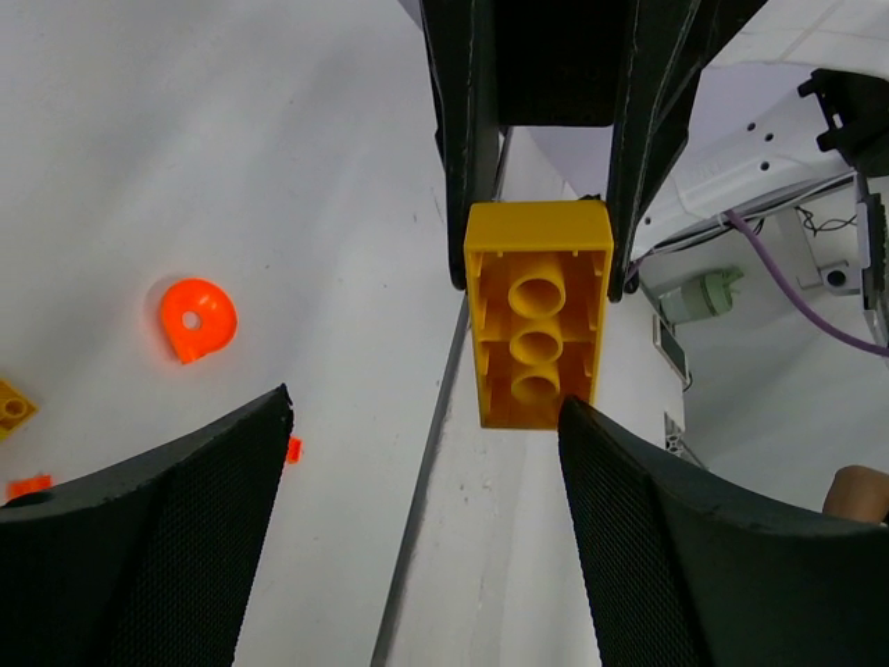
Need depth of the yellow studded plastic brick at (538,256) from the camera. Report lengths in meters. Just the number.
0.120
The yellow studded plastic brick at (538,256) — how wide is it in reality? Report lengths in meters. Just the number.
0.030
